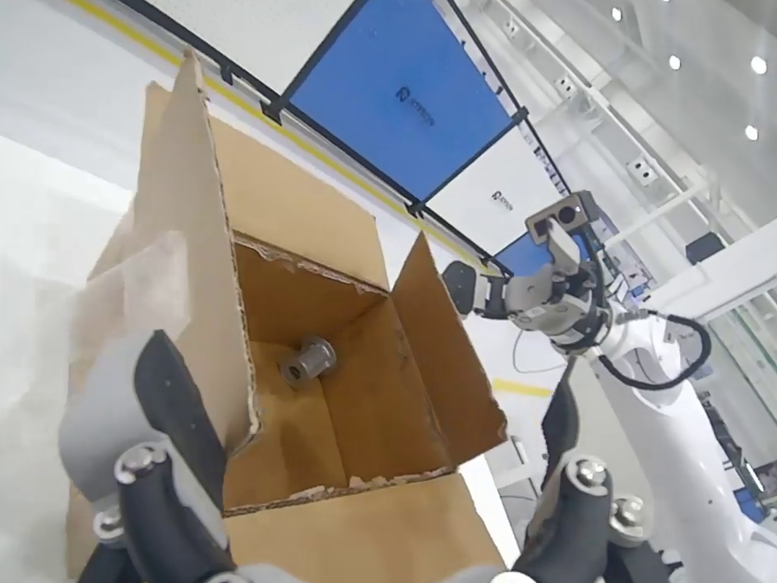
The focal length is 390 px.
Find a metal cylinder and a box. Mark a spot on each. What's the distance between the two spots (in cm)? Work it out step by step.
Metal cylinder: pixel (316, 355), depth ≈ 48.8 cm
Box: pixel (276, 252), depth ≈ 38.7 cm
Gap in the image plane ≈ 10.8 cm
Depth gap = 48.8 - 38.7 = 10.1 cm
Distance = sqrt(gap in the image plane^2 + depth gap^2) = sqrt(10.8^2 + 10.1^2) = 14.8 cm
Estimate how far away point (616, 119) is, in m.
4.385
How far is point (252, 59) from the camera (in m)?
2.081
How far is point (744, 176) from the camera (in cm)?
385.8
